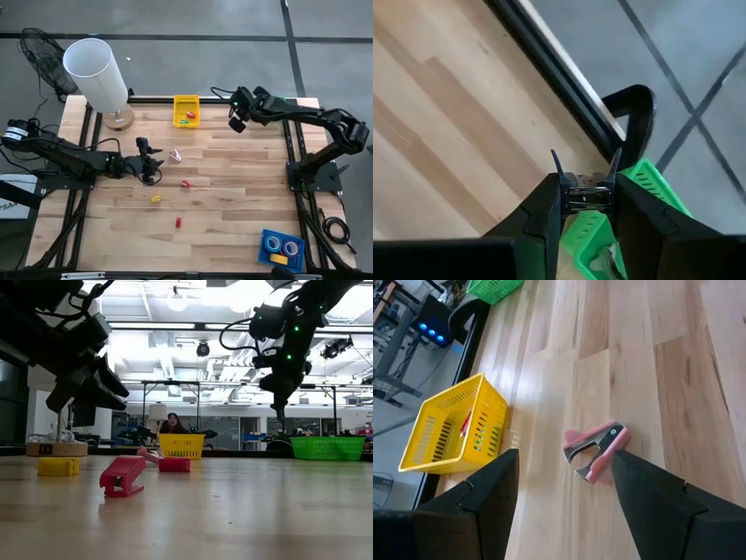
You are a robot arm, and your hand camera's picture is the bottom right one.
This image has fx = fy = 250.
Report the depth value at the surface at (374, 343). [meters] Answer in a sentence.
That's 2.93 meters.
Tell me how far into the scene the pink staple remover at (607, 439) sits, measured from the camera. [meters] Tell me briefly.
Close to 0.21 meters.
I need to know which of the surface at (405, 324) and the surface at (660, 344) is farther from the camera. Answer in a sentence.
The farther one is the surface at (405, 324).
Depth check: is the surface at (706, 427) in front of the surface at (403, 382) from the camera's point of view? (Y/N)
Y.
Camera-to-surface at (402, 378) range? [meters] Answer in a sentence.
The camera is 3.28 meters from the surface at (402, 378).
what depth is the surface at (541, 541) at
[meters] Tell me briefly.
Estimated at 0.22 meters.
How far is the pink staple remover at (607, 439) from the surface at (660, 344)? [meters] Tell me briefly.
Straight line: 0.10 meters.
